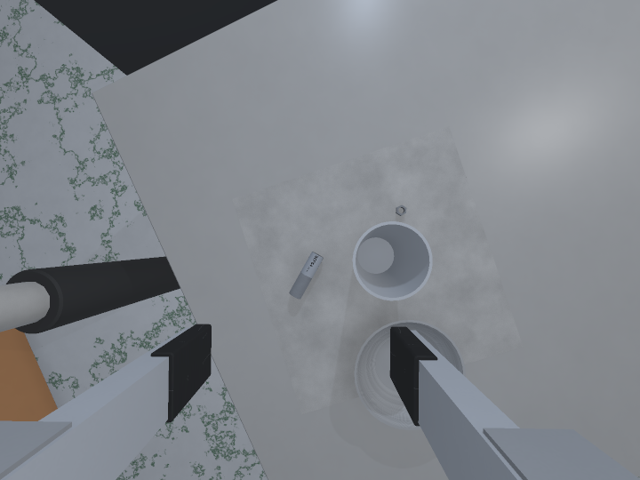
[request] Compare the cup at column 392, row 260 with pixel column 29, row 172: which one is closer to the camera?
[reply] The cup at column 392, row 260
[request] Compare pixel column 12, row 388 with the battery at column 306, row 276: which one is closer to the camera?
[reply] The battery at column 306, row 276
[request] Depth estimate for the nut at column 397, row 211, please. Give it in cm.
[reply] 39.6 cm
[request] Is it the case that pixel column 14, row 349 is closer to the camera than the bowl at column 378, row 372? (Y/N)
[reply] N
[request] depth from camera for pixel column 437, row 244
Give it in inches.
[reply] 15.8 in
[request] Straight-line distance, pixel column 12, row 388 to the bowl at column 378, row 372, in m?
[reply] 1.343 m
